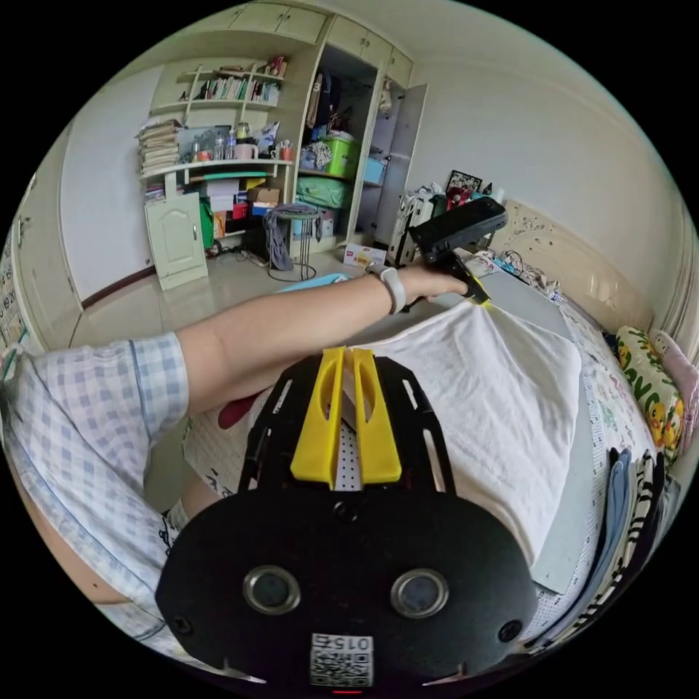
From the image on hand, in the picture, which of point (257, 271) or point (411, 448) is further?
point (257, 271)

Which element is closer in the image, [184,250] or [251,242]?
[184,250]

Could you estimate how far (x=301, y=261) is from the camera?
5.906 ft

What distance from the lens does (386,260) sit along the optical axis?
190.9cm

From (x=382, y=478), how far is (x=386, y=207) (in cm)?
285.4

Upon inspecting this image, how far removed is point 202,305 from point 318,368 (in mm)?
1457

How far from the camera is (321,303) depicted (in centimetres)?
20.7

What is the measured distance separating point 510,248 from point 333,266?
1757mm

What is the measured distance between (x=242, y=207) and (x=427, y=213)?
1.769 metres

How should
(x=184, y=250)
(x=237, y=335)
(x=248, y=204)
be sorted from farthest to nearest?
(x=248, y=204)
(x=184, y=250)
(x=237, y=335)

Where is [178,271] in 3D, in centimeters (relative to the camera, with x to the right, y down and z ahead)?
(-134.7, -65.7, 118.8)

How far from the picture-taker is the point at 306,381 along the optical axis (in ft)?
0.313

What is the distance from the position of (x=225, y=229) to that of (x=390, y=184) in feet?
6.369

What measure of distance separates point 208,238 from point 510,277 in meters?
2.376

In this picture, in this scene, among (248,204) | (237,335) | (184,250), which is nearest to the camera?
(237,335)

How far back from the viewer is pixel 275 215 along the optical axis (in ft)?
3.937

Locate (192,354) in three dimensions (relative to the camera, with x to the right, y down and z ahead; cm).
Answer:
(-14.1, -0.1, 15.2)

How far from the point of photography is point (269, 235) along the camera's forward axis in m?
1.357

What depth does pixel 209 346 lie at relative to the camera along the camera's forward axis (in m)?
0.162

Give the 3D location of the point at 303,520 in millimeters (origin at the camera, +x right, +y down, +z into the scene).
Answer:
(-12, 43, 42)

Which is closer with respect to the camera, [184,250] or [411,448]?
[411,448]

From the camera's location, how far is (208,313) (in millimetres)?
1095

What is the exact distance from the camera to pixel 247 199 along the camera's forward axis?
4.793 feet
